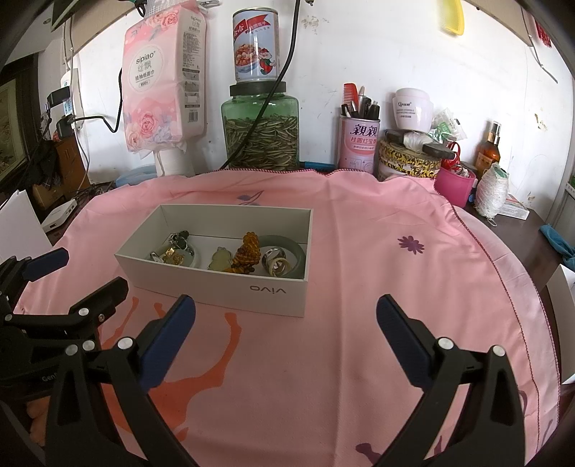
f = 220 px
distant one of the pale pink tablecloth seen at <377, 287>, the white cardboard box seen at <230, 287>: the pale pink tablecloth
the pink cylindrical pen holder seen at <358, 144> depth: 11.9 inches
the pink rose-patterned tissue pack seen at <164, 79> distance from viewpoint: 9.1 inches
